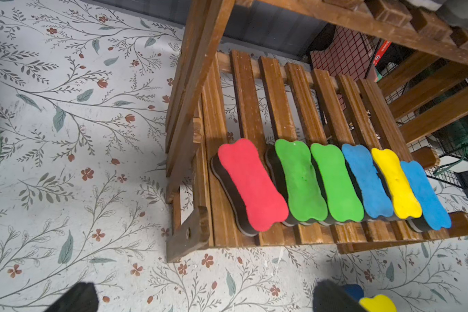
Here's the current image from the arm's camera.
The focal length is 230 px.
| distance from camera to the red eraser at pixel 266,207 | 173 mm |
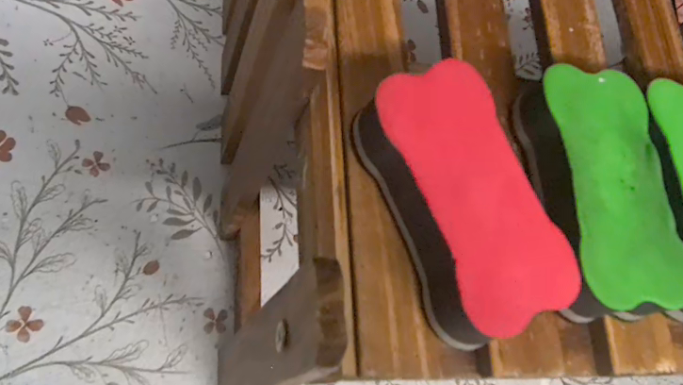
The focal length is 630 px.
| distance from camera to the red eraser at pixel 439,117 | 171 mm |
